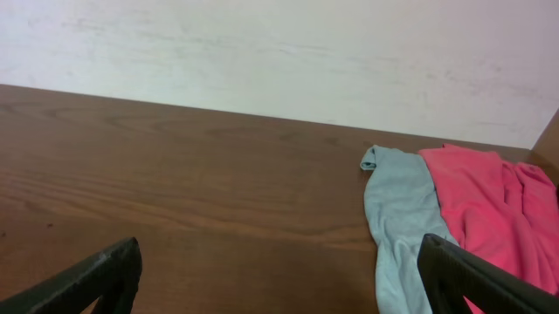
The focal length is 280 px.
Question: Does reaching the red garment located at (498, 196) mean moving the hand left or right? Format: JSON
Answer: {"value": "right"}

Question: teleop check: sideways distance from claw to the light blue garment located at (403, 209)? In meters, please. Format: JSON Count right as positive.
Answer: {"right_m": 0.167}

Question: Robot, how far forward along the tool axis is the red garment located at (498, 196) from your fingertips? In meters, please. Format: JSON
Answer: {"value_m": 0.270}

